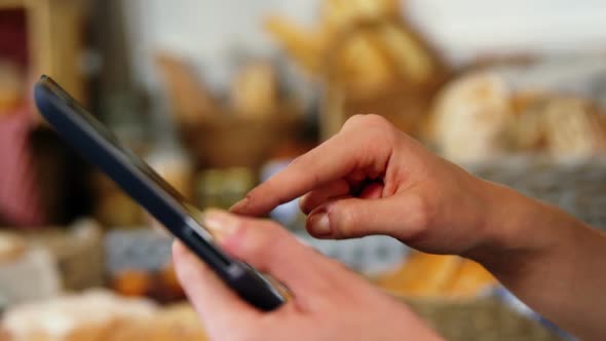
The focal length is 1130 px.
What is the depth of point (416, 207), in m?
0.762
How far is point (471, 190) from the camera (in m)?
0.802
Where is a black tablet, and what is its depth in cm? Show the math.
Position in the image: (147, 189)
Endpoints: (36, 84), (276, 306)
Size in pixels = √((276 − 36)² + (306 − 84)²) = 327 px
True size ≈ 17.5 cm
Distance = focal length × true size ÷ size in pixels = 1130 × 17.5 ÷ 327 = 60.5 cm
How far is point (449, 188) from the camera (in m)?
0.782
